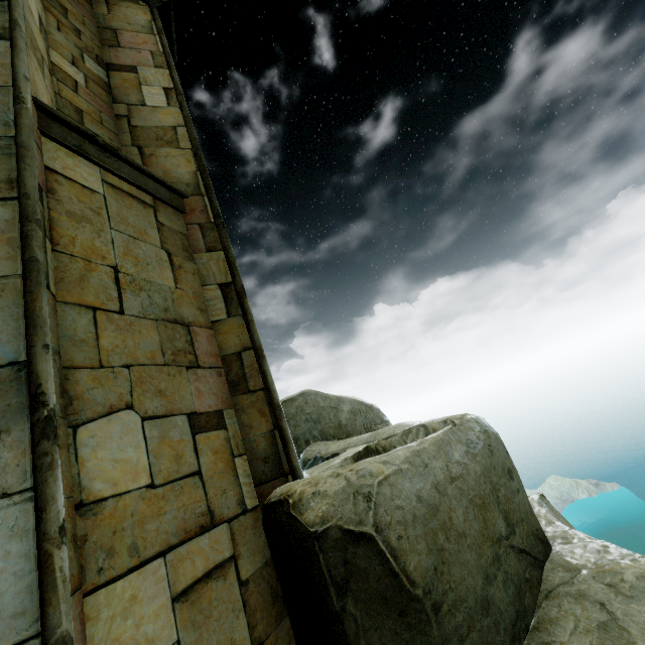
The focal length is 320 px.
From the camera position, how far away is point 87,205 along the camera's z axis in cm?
265

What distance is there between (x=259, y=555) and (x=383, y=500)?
1.14 m

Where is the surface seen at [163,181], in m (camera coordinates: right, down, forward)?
(-1.78, -1.57, 3.61)

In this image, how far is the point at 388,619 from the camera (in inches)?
79.1

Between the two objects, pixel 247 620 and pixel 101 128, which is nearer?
pixel 247 620

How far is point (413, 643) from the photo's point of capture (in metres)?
1.99

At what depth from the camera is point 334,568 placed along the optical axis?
2.05 meters

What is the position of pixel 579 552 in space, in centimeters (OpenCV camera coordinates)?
(232, 207, 290)

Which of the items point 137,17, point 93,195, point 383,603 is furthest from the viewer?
point 137,17

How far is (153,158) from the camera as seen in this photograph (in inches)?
158

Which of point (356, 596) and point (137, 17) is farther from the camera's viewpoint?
point (137, 17)

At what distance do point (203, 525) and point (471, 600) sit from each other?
6.23 feet

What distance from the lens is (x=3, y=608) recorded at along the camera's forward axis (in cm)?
127

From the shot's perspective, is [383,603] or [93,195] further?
[93,195]

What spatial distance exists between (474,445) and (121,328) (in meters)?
3.17

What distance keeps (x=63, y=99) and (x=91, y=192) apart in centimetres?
169

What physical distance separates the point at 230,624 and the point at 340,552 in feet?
2.78

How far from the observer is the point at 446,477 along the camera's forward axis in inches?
100

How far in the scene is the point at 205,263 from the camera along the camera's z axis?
3600 millimetres

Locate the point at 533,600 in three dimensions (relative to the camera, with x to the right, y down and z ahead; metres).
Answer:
(1.67, 2.19, 2.55)

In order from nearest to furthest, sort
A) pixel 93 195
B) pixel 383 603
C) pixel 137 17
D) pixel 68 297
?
pixel 383 603 < pixel 68 297 < pixel 93 195 < pixel 137 17

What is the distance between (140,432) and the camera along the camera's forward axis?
2.15 meters

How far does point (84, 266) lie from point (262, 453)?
2.08m
